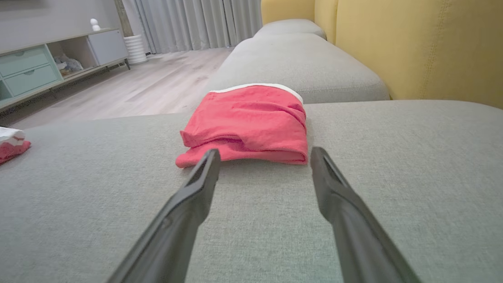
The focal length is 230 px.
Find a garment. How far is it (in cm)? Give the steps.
Location: (248, 118)
Edges: (186, 126), (305, 123)
Apparent size = √((305 − 186)² + (126 − 123)²) = 119 px
True size ≈ 14.8 cm
Depth = focal length × true size / apparent size = 230 × 14.8 / 119 = 28.6 cm
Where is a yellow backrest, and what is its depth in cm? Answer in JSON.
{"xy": [445, 15], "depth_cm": 45.4}
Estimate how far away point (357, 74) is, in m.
0.64
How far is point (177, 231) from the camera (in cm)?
6.8
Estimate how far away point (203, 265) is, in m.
0.17
